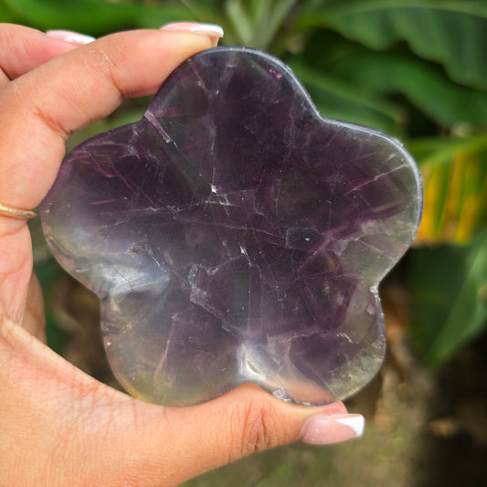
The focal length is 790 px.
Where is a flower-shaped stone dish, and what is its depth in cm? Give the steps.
Position in the image: (237, 237)
Edges: (61, 168), (376, 291)
Apparent size = √((376 − 61)² + (291 − 168)²) = 338 px
True size ≈ 8.4 cm
Depth = focal length × true size ÷ apparent size = 790 × 8.4 ÷ 338 = 19.6 cm
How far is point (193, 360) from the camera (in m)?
0.197
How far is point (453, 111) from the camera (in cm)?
29.1
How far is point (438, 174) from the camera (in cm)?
27.5
